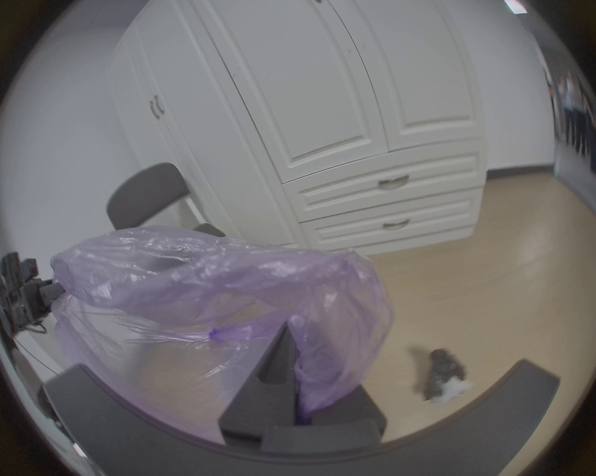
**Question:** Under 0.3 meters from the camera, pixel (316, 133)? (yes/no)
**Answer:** No

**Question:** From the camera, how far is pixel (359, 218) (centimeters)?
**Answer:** Roughly 62.1 centimeters

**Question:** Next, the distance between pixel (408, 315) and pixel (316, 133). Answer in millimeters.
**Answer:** Roughly 678 millimeters

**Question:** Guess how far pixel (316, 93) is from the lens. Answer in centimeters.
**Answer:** Roughly 38.6 centimeters

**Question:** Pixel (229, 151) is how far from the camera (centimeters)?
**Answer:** Roughly 55.6 centimeters

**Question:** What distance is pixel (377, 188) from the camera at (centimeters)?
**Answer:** Roughly 52.3 centimeters

